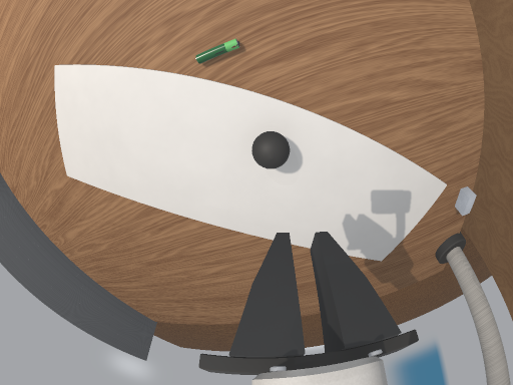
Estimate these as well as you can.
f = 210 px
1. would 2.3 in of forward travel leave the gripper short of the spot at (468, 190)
yes
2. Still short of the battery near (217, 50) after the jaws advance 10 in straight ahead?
no
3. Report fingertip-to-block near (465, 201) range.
14.6 in
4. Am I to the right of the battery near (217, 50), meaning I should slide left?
yes
